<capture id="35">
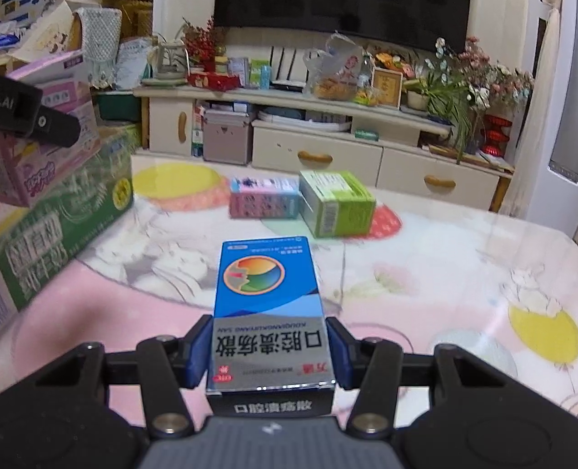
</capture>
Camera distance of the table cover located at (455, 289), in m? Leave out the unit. 0.316
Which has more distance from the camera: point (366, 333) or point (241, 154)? point (241, 154)
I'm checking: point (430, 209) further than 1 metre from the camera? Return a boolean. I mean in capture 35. False
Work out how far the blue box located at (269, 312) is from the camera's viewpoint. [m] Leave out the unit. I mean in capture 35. 0.125
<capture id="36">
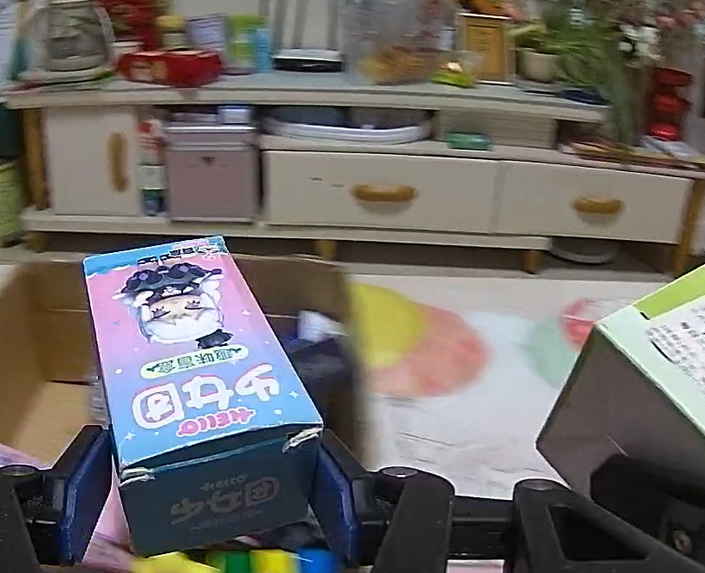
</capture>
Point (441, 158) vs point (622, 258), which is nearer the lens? point (441, 158)
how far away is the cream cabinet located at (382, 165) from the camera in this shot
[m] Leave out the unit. 1.385
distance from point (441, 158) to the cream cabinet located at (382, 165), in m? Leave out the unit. 0.134
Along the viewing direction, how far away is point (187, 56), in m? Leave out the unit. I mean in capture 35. 1.371
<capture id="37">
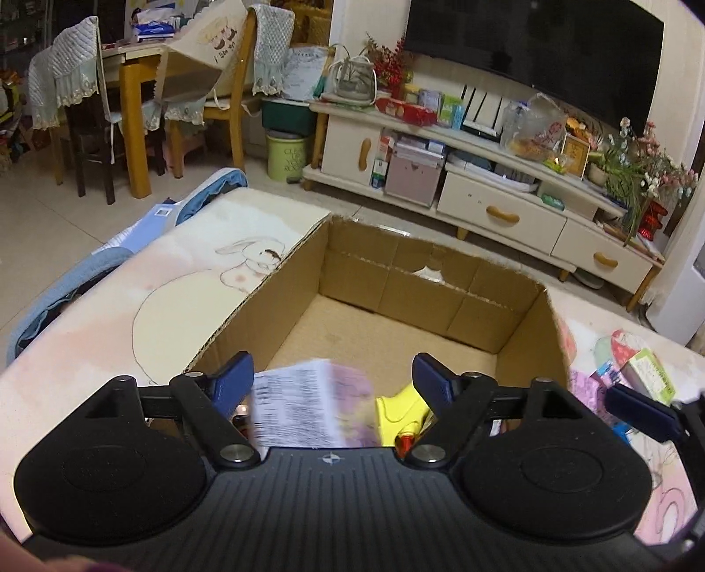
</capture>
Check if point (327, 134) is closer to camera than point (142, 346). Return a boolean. False
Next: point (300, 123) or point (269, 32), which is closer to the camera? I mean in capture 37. point (269, 32)
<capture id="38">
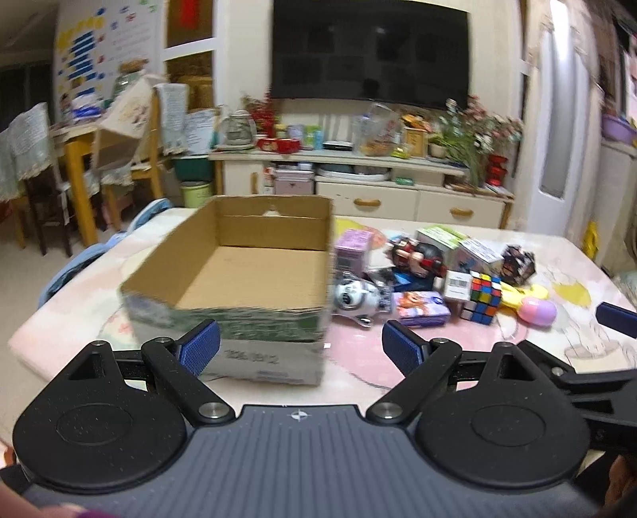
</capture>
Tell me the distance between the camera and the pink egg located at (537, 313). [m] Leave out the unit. 0.245
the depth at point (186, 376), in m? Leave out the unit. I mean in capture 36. 0.130
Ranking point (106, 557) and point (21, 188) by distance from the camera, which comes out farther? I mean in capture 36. point (21, 188)
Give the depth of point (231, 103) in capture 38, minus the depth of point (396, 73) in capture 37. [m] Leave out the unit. 0.416
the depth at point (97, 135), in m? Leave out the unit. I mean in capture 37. 1.243
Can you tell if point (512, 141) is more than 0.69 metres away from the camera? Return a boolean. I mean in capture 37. True
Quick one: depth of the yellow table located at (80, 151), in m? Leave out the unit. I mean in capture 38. 1.197
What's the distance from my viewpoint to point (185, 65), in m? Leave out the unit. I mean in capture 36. 1.274
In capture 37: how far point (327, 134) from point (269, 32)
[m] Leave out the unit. 0.561
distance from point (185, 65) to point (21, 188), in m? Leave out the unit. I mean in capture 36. 0.579
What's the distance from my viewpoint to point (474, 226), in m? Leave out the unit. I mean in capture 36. 1.461
